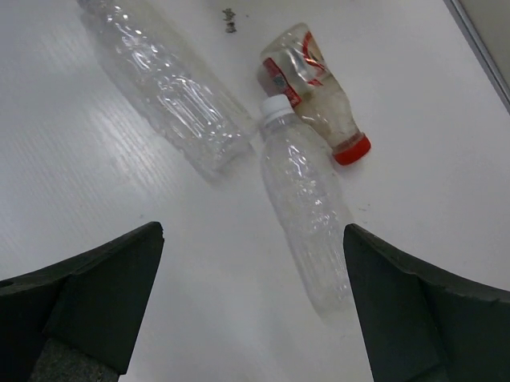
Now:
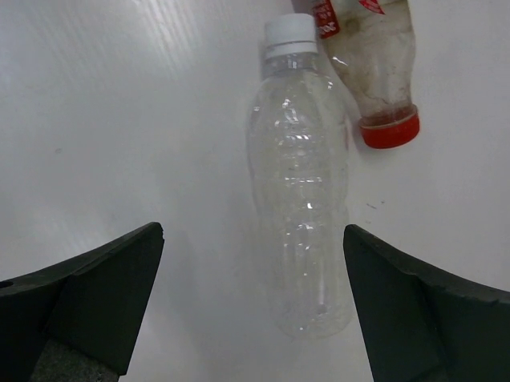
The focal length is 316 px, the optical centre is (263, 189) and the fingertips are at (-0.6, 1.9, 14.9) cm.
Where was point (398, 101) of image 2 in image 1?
[349, 130]
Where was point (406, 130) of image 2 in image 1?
[362, 146]
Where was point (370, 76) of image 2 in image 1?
[328, 121]
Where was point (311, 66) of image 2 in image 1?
[293, 120]
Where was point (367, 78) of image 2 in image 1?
[326, 122]
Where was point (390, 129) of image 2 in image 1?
[351, 148]
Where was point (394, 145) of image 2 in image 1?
[357, 158]
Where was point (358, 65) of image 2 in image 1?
[318, 117]
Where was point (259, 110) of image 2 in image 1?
[268, 158]
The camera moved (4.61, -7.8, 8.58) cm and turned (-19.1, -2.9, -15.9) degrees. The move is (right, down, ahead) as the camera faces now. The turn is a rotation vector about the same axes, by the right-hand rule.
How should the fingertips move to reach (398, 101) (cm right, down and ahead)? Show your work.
Match in image 1: (349, 130)
Lens distortion: small
Corrected for the turn = (349, 130) rotated by (19.1, 2.9, 15.9) degrees = (408, 42)
Shift in y = 42 - 101 = -59 px
Pixels from centre = 42 - 189 = -147 px
Depth = (focal length × move down - pixels from centre × move ahead) / shift = (316 × (-7.8) - (-147) × 8.58) / (-59) = (-2464.8 - (-1261.26)) / (-59) = -1203.54 / (-59) = 20.4 cm
Right of the camera ≈ 8.7 cm
Down from the camera ≈ -5.8 cm
From the fingertips = (right, down, depth) - fingertips = (8.7, -5.8, 20.4) - (-0.6, 1.9, 14.9) = (9.3, -7.7, 5.5) cm
Would closing now pinch that exact spot? no
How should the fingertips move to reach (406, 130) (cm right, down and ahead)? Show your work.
Match in image 1: (362, 146)
Lens distortion: small
Corrected for the turn = (362, 146) rotated by (19.1, 2.9, 15.9) degrees = (415, 65)
Shift in y = 65 - 130 = -65 px
Pixels from centre = 65 - 189 = -124 px
Depth = (focal length × move down - pixels from centre × move ahead) / shift = (316 × (-7.8) - (-124) × 8.58) / (-65) = (-2464.8 - (-1063.92)) / (-65) = -1400.88 / (-65) = 21.6 cm
Right of the camera = (x - centre x) × depth / focal length = (406 - 263) × 21.6 / 316 = 9.8 cm
Down from the camera = (y - centre y) × depth / focal length = (130 - 189) × 21.6 / 316 = -4.0 cm
From the fingertips = (right, down, depth) - fingertips = (9.8, -4.0, 21.6) - (-0.6, 1.9, 14.9) = (10.4, -5.9, 6.7) cm
Would closing now pinch that exact spot? no
